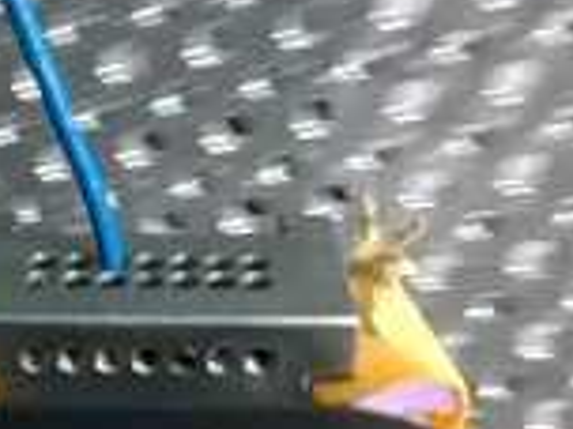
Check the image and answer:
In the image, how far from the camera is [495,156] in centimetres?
25.1

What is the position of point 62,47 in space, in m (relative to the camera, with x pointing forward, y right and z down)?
(0.250, -0.050, -0.038)

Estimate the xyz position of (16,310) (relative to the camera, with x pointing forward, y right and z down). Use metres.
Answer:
(0.115, -0.028, 0.010)

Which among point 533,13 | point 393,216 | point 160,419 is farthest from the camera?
point 393,216

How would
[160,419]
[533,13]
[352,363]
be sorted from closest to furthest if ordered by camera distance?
1. [160,419]
2. [352,363]
3. [533,13]

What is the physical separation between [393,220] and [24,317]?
0.506 ft

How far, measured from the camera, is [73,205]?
26.5 cm

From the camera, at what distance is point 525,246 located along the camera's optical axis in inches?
10.18

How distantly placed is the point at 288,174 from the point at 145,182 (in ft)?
0.109

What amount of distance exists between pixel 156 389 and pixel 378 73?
0.140 metres

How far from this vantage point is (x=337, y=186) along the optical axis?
10.12 inches

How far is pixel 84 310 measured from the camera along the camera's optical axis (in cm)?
11.6

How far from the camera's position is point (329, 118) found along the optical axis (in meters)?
0.251

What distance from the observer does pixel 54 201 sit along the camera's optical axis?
265 mm

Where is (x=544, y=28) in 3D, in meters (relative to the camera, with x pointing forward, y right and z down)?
(0.239, 0.052, -0.038)

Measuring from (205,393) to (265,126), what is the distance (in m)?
0.139

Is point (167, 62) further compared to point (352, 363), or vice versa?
point (167, 62)

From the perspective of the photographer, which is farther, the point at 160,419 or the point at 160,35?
the point at 160,35

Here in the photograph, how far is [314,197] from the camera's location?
0.849 ft

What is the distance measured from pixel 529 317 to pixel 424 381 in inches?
5.89

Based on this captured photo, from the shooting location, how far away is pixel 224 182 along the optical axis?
0.259 meters

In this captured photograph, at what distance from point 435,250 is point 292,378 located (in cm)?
14.6

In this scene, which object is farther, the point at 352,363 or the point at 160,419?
the point at 352,363
